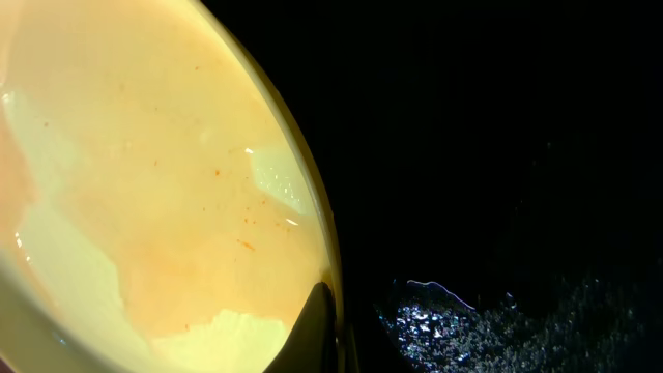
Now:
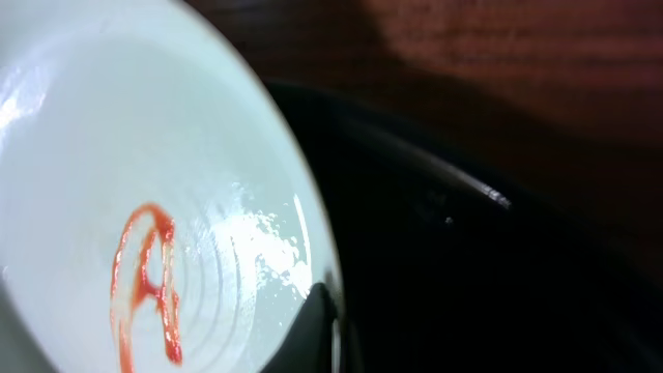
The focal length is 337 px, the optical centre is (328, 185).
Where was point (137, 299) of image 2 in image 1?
out of view
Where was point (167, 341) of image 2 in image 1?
out of view
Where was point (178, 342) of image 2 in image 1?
out of view
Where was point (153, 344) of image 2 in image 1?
out of view
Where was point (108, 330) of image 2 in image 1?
out of view
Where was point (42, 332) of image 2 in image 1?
out of view
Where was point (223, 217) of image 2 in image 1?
out of view
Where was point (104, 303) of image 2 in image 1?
out of view
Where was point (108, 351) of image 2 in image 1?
out of view
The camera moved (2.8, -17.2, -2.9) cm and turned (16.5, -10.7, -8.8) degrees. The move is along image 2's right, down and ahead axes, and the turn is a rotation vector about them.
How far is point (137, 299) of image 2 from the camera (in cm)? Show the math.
In image 1: out of view, so can't triangulate
Depth by eye ≈ 13.0 cm
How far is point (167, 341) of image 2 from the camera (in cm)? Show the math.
In image 1: out of view, so can't triangulate
Depth by eye ≈ 12.7 cm
